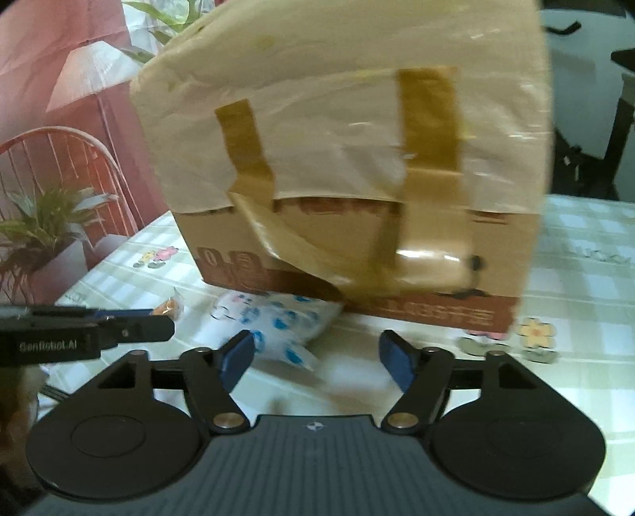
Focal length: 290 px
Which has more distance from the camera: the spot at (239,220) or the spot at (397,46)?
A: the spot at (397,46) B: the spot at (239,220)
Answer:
B
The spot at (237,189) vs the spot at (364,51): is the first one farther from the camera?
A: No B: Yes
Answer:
B
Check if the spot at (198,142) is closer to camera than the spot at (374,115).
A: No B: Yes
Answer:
A
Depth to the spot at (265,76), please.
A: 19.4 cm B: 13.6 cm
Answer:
B
